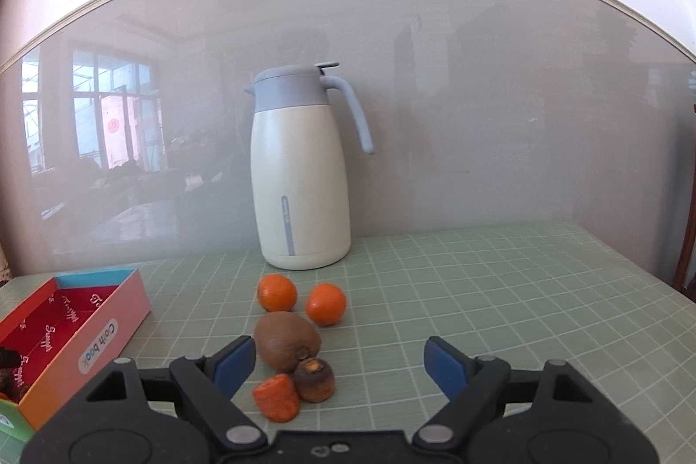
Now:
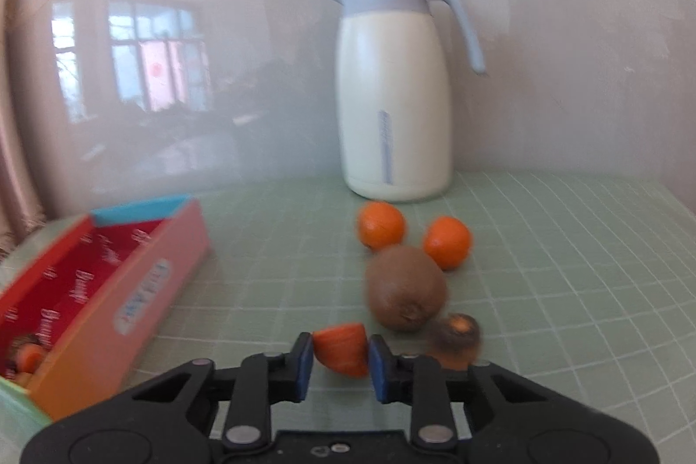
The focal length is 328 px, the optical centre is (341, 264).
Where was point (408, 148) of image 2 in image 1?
[307, 225]
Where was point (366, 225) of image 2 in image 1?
[262, 293]
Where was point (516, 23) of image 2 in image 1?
[416, 96]
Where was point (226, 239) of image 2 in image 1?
[163, 304]
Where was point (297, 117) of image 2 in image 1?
[224, 196]
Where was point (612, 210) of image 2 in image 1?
[506, 257]
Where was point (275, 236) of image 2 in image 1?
[200, 302]
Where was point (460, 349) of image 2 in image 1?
[315, 384]
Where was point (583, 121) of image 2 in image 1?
[484, 177]
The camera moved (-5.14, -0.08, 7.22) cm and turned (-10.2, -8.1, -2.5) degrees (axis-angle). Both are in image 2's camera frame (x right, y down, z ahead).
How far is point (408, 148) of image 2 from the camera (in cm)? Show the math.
Same point in image 1: (307, 225)
Lens distortion: too large to triangulate
Estimated depth ≈ 31.6 cm
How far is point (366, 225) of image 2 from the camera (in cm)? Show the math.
Same point in image 1: (262, 293)
Lens distortion: small
Without the rotation = (262, 293) rotated by (10.2, 8.1, 2.5) degrees = (310, 232)
Parallax in x = 310 − 366 = -56 px
Pixels from centre = 310 − 341 = -31 px
Depth = (focal length × move right − pixels from centre × move ahead) ÷ parallax = (328 × (-5.14) − (-31) × 7.22) ÷ (-56) = (-1685.92 − (-223.82)) ÷ (-56) = -1462.1 ÷ (-56) = 26.1 cm
